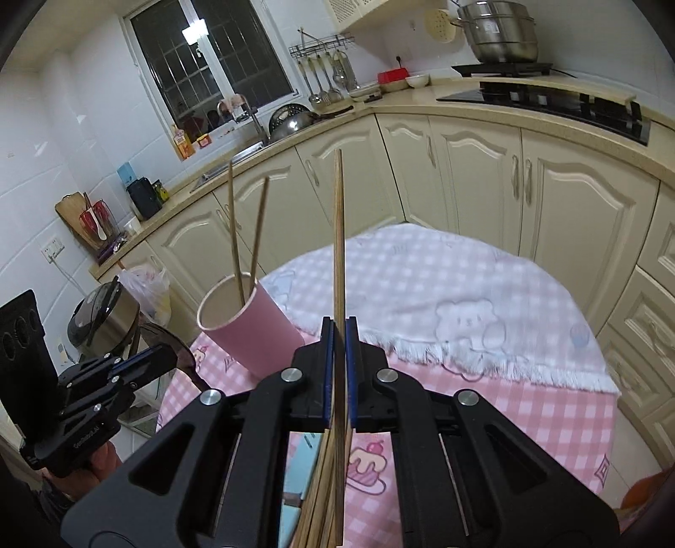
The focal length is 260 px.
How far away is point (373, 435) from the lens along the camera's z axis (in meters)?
0.196

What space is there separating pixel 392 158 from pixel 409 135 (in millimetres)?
252

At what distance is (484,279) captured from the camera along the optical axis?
10.92 inches

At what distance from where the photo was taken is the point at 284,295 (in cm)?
39.1

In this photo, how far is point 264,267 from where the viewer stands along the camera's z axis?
134.6 centimetres

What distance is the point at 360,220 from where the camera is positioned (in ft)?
4.689

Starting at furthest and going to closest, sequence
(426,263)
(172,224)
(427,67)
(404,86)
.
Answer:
(404,86)
(427,67)
(172,224)
(426,263)

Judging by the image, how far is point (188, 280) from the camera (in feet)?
3.948

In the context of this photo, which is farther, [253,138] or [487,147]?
[253,138]

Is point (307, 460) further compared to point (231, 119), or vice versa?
point (231, 119)

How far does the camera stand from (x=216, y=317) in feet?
0.877

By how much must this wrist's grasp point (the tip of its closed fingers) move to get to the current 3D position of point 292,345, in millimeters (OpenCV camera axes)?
(-54, 61, 153)

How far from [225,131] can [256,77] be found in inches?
17.13

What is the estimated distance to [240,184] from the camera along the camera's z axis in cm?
109.3

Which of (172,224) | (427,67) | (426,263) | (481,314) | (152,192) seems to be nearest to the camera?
(481,314)

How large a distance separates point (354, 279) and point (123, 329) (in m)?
0.892

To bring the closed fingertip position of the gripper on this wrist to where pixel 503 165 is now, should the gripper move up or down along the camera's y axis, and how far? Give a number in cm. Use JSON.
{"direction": "up", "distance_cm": 31.7}

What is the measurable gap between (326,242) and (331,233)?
0.055m

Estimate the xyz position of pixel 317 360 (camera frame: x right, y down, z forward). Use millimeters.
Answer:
(-8, 36, 88)

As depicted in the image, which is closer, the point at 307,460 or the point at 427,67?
the point at 307,460

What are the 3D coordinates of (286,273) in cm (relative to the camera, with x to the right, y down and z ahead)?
(-9.0, 2.4, 43.5)

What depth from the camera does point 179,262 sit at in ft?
3.737

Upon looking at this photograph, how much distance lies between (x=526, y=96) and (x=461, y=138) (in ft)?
0.941

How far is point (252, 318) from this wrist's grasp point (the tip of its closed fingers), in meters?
0.134

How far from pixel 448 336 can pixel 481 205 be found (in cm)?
75.8

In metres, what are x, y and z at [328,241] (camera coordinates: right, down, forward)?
(-0.062, -0.097, 1.415)

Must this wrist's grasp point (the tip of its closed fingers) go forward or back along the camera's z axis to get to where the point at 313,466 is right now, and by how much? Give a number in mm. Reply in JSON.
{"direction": "forward", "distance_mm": 53}
